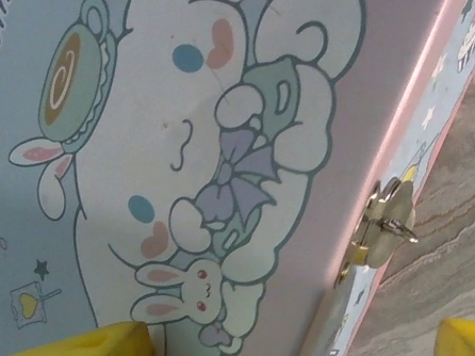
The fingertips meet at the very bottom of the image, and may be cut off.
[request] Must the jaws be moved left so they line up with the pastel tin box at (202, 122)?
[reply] yep
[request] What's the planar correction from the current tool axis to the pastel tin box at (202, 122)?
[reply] left 1.8 cm, then up 4.7 cm
